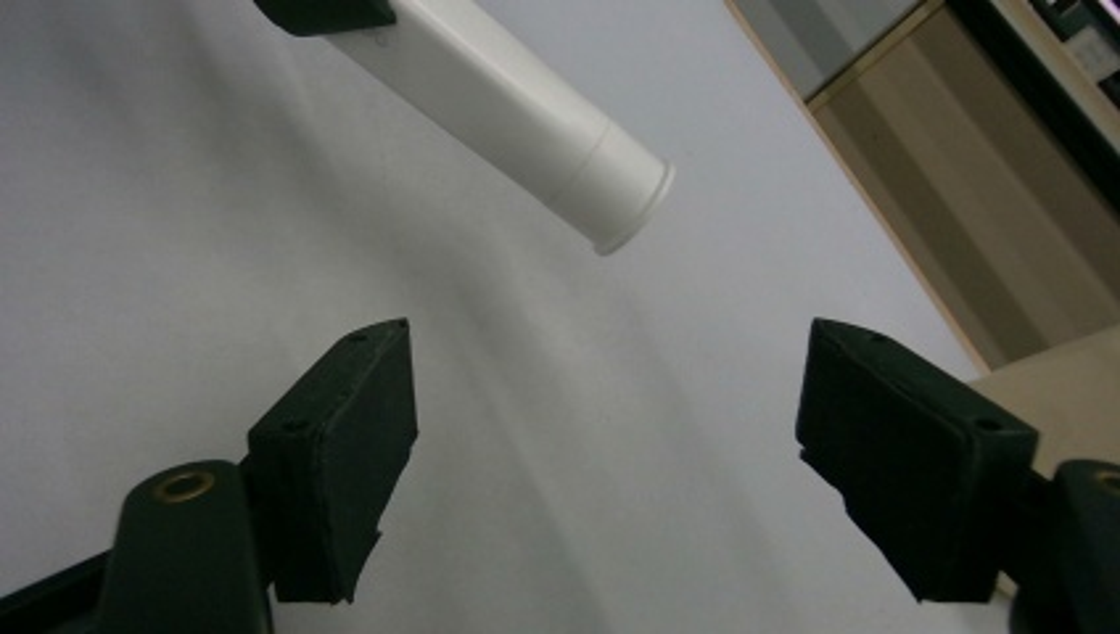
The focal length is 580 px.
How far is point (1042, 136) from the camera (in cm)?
109.1
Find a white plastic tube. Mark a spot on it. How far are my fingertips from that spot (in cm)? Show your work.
Where the fingertips would meet: at (604, 350), depth ≈ 11.2 cm
White plastic tube: at (445, 56), depth ≈ 11.0 cm
Forward = object depth − fingertip depth = 11.0 − 11.2 = -0.2 cm
Right of the fingertips ≈ -3.1 cm
Down from the fingertips ≈ -5.7 cm
Total distance = √(forward² + right² + down²) = √((-0.2)² + (-3.1)² + (-5.7)²) = 6.5 cm
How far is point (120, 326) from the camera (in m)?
0.106
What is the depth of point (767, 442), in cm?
19.9
